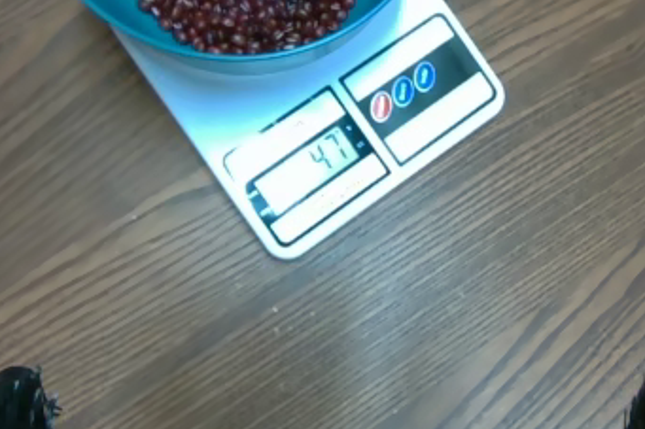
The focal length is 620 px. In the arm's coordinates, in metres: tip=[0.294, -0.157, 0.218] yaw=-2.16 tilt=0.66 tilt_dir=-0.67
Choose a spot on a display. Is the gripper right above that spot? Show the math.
Display: at (307, 169)
Spot straight below the gripper: (316, 340)
Offset right in the picture ~ -0.007 m
Offset up in the picture ~ 0.086 m
Picture right, in the arm's axes = (cos(yaw), sin(yaw)) = (cos(-2.16), sin(-2.16)) = (-0.556, -0.831)
Picture up, in the arm's axes = (-sin(yaw), cos(yaw)) = (0.831, -0.556)
Move = offset right * picture right + offset up * picture up = -0.007 * (-0.556, -0.831) + 0.086 * (0.831, -0.556) = (0.075, -0.042) m
Target = tip + move = (0.294, -0.157) + (0.075, -0.042) = (0.369, -0.199) m
Distance to move = sqrt(0.075**2 + (-0.042)**2) = 0.086 m
Lined up (within 0.02 m)? 0.086 >= 0.02, so no
